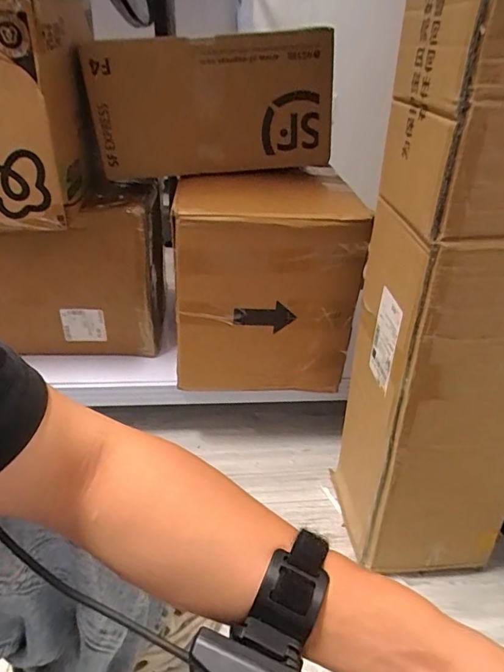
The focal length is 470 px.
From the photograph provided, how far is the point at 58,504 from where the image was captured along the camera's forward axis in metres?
0.276

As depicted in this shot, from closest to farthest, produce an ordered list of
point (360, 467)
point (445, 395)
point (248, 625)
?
point (248, 625) < point (445, 395) < point (360, 467)

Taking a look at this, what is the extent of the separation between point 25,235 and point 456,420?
74.8cm

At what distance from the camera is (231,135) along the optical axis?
861mm

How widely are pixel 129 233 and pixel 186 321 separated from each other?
0.186 m

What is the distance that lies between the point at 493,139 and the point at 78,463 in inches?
16.63

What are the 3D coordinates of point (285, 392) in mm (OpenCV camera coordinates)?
(63, 108, 892)

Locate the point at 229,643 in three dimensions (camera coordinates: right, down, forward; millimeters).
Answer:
(-12, 172, 261)

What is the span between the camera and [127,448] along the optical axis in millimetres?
296

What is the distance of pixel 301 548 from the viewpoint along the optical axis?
0.282 m

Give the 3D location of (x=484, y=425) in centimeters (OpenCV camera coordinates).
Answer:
(29.0, 11.1, 58.4)

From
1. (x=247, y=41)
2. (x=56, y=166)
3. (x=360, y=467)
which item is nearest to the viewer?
(x=56, y=166)

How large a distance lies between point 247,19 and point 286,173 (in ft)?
5.426

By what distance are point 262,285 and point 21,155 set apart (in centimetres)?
39.1

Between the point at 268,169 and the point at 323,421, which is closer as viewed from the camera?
the point at 268,169

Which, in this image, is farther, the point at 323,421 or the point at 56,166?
the point at 323,421

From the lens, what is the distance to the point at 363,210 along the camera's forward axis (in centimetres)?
72.7

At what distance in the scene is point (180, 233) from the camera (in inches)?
27.95

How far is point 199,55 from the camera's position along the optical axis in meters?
0.828

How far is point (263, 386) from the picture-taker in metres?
0.877

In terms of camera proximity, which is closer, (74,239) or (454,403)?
(454,403)

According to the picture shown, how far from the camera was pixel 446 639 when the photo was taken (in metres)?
0.246

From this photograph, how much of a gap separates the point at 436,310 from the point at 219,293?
0.363 metres
